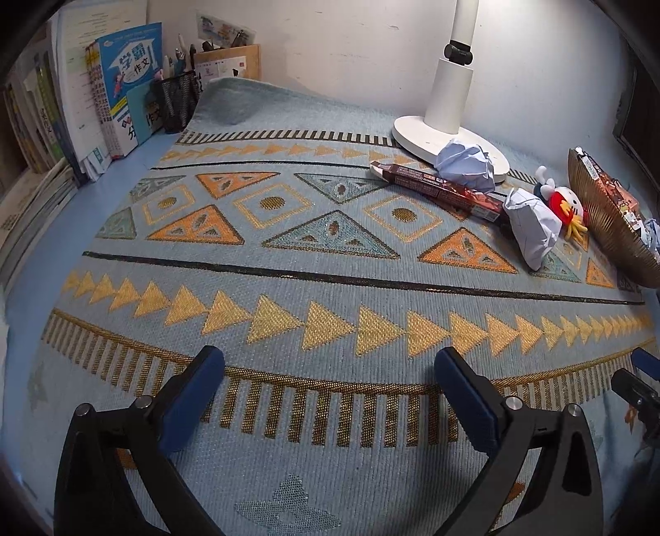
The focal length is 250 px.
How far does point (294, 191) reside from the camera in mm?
194

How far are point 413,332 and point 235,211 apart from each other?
5.84 inches

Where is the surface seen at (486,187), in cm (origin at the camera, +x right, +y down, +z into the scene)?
(14.6, -8.0, 18.9)

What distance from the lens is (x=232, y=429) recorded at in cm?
9.3

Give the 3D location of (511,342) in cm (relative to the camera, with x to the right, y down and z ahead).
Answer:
(11.2, 4.1, 12.0)

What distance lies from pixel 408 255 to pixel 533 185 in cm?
27.4

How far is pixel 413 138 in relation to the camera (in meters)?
0.240

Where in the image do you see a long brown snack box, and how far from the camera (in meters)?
[437,185], 0.182 meters

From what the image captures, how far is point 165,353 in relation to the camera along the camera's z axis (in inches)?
4.37

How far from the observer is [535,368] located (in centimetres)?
10.9

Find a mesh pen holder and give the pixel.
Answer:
(177, 100)

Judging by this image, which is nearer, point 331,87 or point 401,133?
point 401,133

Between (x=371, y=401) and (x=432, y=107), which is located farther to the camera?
(x=432, y=107)

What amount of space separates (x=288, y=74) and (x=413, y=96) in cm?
19.4

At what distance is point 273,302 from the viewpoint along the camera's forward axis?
0.134m

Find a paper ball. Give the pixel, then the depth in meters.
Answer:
(531, 226), 0.144 meters

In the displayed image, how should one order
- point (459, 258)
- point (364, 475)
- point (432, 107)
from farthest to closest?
1. point (432, 107)
2. point (459, 258)
3. point (364, 475)

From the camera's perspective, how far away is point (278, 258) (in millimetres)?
152

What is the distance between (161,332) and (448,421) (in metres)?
0.158

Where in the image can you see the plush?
(562, 203)

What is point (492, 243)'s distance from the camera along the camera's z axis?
0.557 ft
